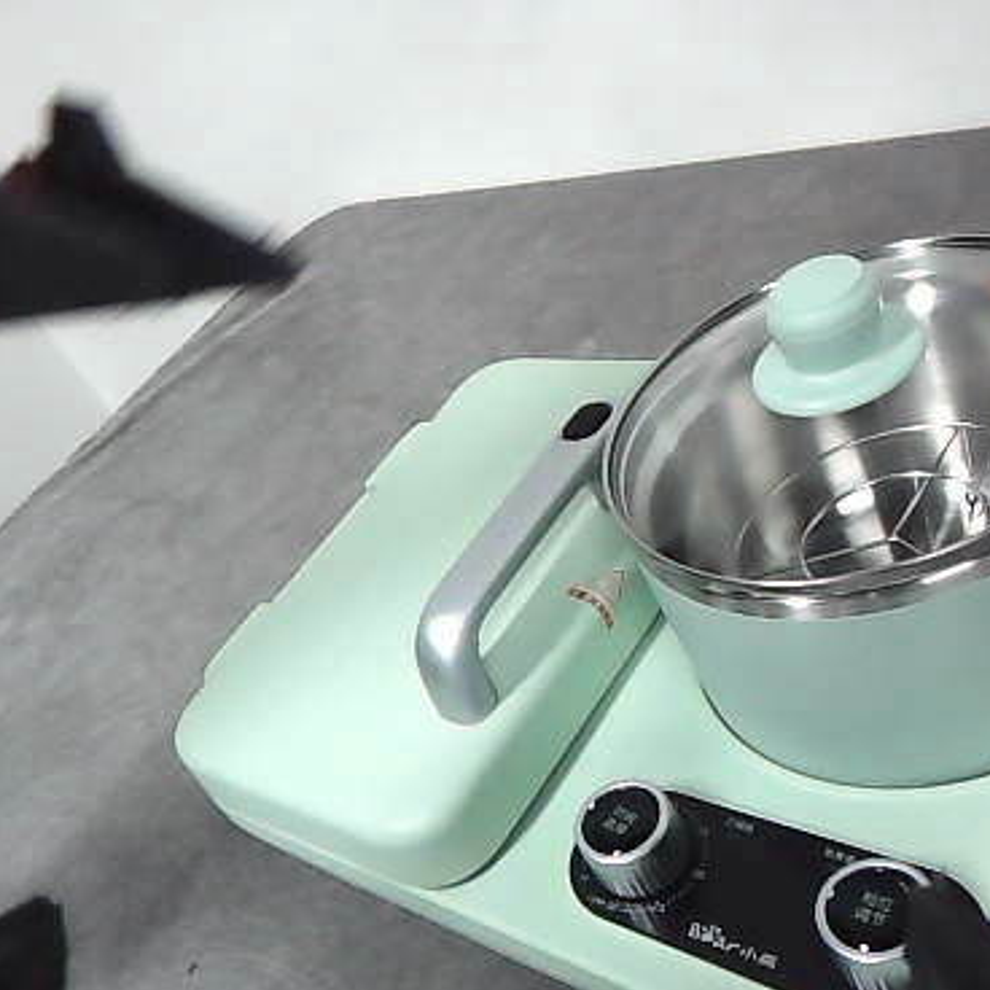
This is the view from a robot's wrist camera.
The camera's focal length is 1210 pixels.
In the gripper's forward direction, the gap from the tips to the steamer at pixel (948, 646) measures 201 mm.
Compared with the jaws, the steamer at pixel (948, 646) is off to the right.
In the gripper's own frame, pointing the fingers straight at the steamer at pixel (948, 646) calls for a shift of 125 mm to the right and 48 mm down.
